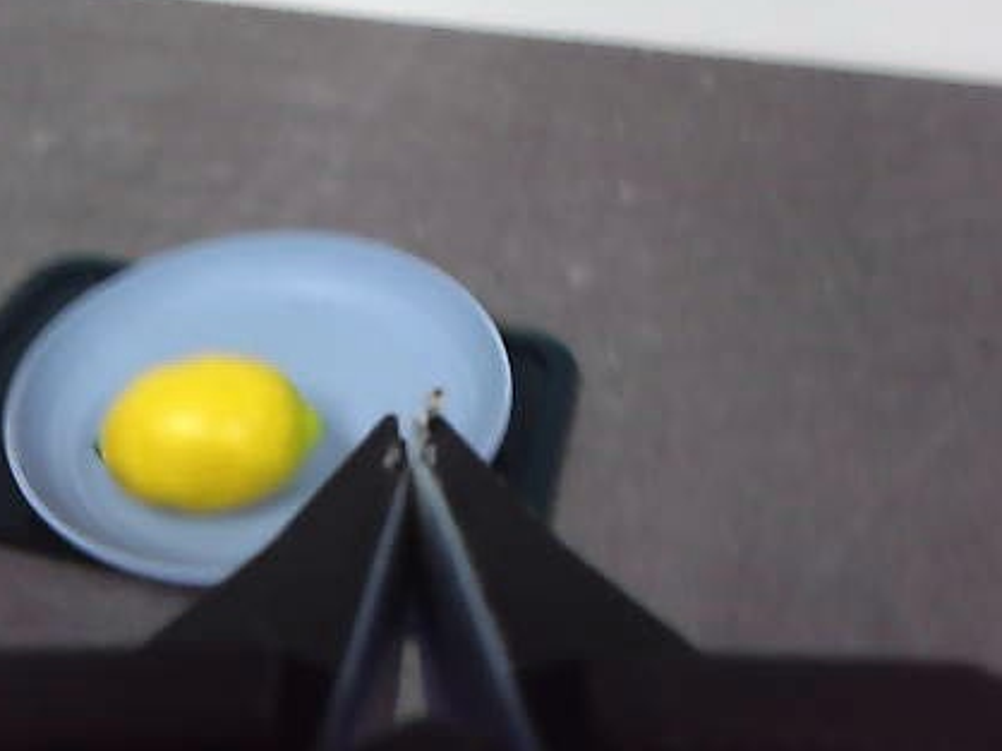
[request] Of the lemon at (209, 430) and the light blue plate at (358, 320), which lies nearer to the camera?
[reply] Looks like the lemon.
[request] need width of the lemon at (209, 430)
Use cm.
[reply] About 6 cm, judging by the image.
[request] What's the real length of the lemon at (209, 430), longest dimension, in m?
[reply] Roughly 0.08 m.
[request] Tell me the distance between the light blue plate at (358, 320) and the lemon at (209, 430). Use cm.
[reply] roughly 13 cm
